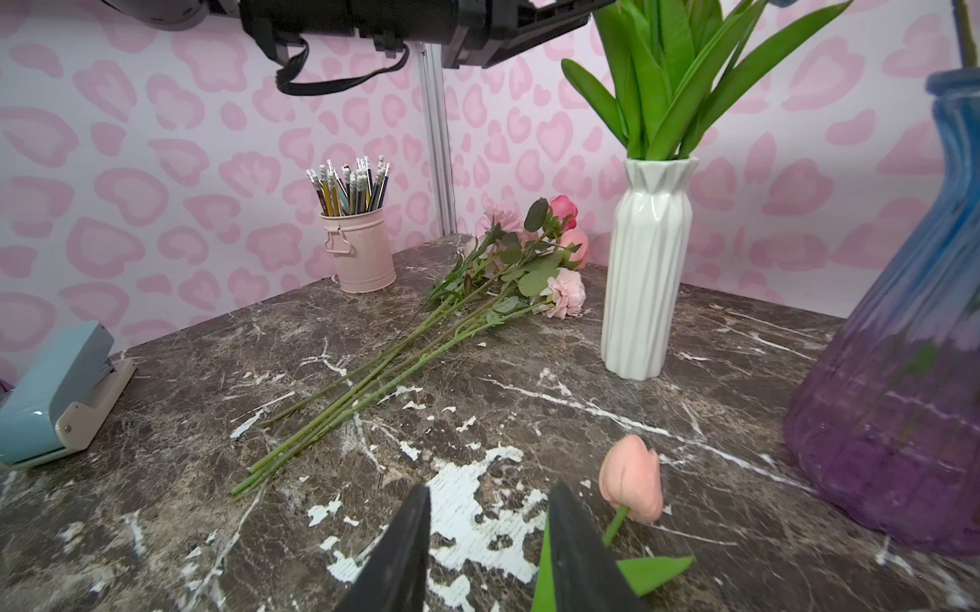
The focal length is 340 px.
<question>Moving the white vase located at (x=651, y=222) horizontally to reach the blue stapler located at (x=87, y=385): right or left?</question>
<answer>left</answer>
<question>do the fingertips overshoot the blue stapler located at (x=87, y=385) when the gripper goes 10cm forward?</question>
<answer>no</answer>
<question>The blue stapler located at (x=87, y=385) won't move. To reach it, does the white vase located at (x=651, y=222) go up or down in the image?</question>
<answer>down</answer>
<question>Does a forward move of 42cm take the gripper's fingertips past the white vase located at (x=651, y=222)?</question>
<answer>yes</answer>
